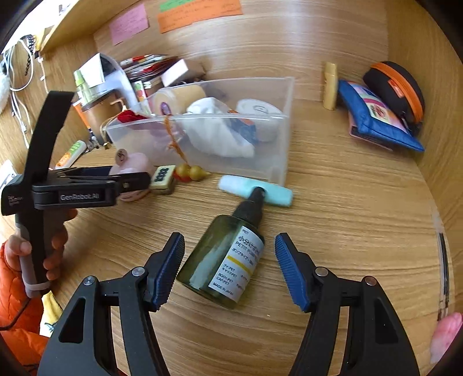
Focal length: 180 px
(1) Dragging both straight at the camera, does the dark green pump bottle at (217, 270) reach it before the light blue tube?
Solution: yes
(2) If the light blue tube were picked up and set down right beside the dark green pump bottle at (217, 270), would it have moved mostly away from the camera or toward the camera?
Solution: toward the camera
